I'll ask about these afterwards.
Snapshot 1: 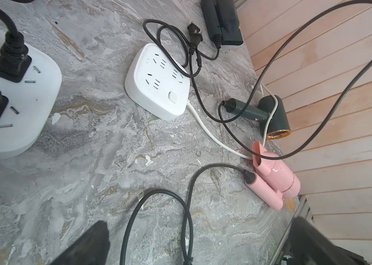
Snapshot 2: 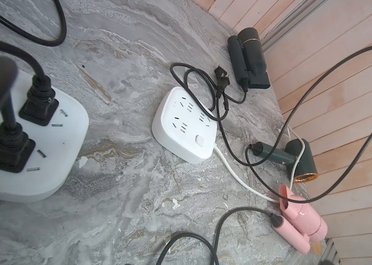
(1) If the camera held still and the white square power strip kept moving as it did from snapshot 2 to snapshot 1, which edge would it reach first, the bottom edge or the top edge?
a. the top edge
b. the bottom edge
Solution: a
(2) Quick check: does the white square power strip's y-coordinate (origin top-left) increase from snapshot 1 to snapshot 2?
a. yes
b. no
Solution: a
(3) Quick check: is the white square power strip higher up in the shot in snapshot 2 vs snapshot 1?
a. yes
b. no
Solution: b
